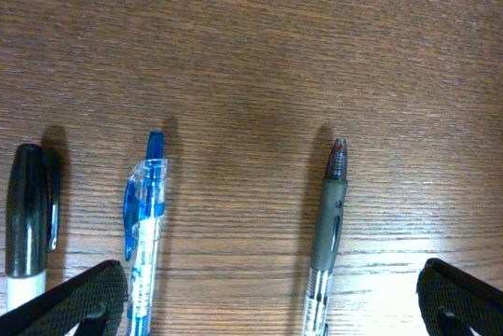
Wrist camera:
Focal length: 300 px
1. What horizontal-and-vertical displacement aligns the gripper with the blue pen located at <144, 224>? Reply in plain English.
For the TCP to aim directly at the blue pen located at <144, 224>, the required in-plane correction is 2 in left and 0 in up.
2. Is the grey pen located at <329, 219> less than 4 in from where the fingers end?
yes
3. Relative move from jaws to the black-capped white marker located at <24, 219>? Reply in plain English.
The arm brings its fingertips to the black-capped white marker located at <24, 219> by translating the gripper 4 in left, 0 in up and 1 in forward.
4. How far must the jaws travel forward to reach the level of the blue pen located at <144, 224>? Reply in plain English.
The approach-axis offset between the TCP and the blue pen located at <144, 224> is 1 in.
